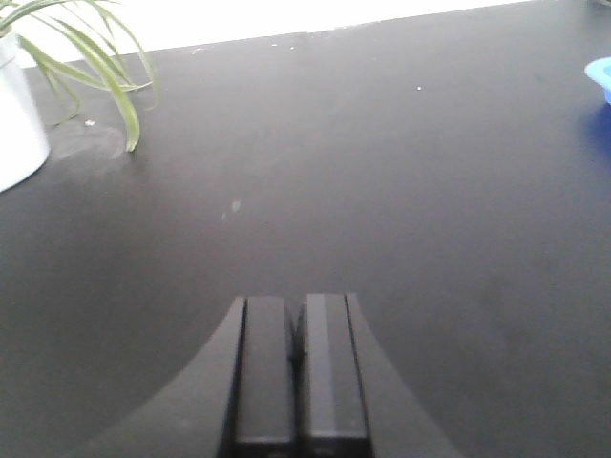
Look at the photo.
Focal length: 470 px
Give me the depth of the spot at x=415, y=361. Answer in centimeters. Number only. 25.7
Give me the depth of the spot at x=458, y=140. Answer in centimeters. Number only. 43.5
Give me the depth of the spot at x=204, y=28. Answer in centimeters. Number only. 78.8
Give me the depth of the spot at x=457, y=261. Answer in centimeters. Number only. 31.2
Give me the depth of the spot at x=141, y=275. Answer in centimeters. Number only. 34.4
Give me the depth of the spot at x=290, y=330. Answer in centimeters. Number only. 10.5
